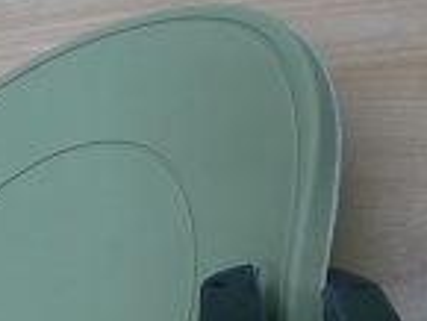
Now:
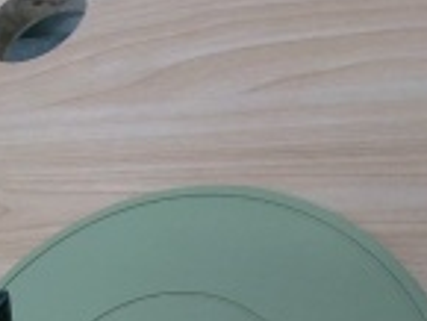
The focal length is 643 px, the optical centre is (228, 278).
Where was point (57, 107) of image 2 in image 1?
out of view
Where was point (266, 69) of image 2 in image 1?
out of view
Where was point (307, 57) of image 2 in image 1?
out of view
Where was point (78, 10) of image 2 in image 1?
out of view
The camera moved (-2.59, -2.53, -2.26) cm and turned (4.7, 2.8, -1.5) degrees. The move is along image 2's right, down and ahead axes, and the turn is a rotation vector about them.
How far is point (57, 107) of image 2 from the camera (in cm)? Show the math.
In image 1: out of view, so can't triangulate
Estimated depth ≈ 24.9 cm
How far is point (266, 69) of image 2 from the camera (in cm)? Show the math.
In image 1: out of view, so can't triangulate
Estimated depth ≈ 22.9 cm
